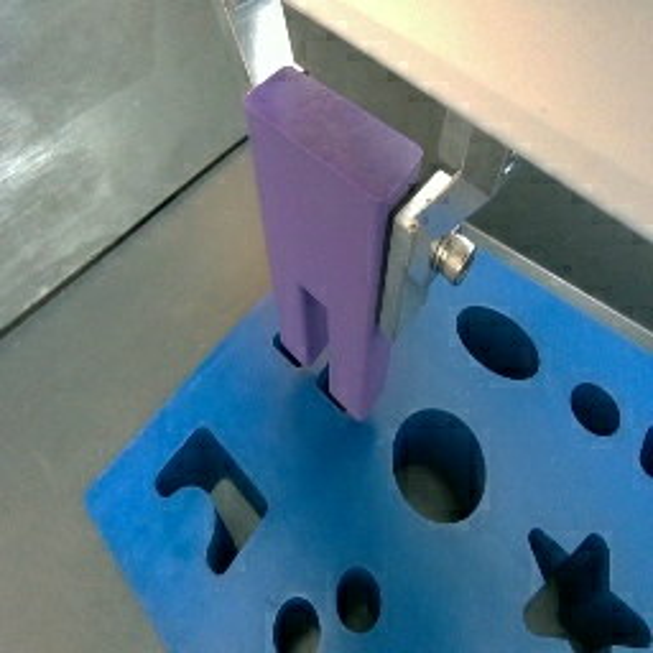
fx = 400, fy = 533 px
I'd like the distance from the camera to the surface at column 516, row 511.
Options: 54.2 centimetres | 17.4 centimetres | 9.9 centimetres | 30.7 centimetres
17.4 centimetres
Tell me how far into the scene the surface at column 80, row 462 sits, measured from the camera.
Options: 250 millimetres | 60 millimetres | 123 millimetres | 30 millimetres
250 millimetres
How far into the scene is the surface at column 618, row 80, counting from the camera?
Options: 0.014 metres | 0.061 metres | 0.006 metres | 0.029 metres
0.061 metres
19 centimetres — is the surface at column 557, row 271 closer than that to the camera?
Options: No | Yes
No
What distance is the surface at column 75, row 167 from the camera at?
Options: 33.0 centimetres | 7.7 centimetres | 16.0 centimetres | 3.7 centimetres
33.0 centimetres
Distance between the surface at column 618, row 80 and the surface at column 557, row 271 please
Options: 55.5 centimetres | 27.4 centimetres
27.4 centimetres
